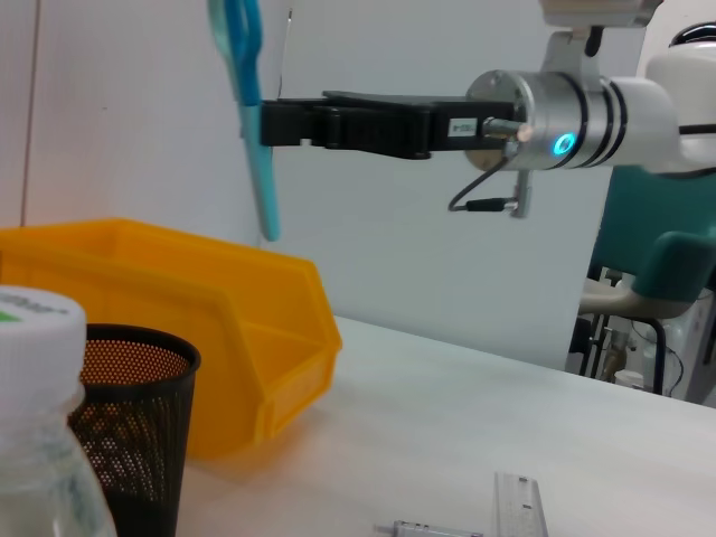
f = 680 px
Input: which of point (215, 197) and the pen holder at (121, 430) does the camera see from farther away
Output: point (215, 197)
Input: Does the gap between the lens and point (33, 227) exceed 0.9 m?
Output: No.
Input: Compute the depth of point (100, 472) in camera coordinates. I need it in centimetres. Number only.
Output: 30.1
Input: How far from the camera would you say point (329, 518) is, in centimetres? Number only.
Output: 40.9
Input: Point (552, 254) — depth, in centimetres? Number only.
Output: 79.0
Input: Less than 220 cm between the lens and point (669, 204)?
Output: Yes.
